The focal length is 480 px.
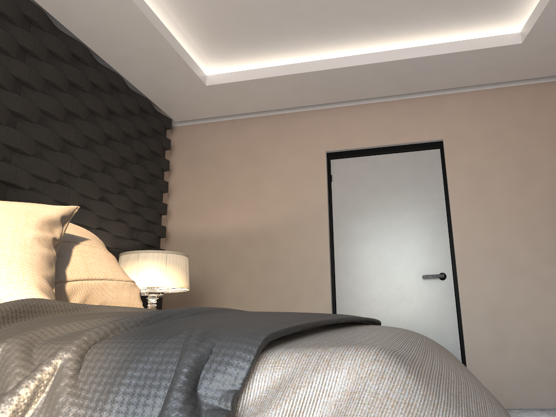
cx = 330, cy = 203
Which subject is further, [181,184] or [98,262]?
[181,184]

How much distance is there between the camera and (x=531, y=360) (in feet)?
11.3

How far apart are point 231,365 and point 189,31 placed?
3351mm

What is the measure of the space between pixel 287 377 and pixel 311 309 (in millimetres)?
3409

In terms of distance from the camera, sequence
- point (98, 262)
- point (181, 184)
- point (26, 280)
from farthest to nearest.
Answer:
point (181, 184)
point (98, 262)
point (26, 280)

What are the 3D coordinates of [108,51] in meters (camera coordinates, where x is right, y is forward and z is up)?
(-1.54, 3.30, 1.05)

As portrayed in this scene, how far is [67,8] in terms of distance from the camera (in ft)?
9.37

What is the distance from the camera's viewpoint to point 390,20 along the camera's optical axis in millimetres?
3375

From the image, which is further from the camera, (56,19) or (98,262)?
(56,19)

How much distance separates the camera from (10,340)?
22.5 inches

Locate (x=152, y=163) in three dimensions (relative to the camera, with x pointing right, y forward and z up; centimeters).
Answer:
(-148, 396, 33)

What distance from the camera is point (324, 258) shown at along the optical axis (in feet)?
12.9

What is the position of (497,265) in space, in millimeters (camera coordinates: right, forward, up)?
(1274, 3656, -471)

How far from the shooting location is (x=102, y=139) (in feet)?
10.9

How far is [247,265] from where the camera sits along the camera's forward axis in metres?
4.04

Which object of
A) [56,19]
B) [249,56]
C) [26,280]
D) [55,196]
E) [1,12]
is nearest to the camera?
[26,280]

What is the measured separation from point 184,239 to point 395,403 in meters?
3.99

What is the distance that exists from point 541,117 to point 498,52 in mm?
740

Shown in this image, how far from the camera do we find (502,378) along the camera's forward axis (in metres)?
3.46

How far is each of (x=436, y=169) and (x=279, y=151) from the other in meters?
1.37

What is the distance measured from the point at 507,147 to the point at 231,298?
2588 mm

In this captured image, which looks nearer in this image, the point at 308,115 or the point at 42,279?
the point at 42,279

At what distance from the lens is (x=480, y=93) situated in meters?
4.02
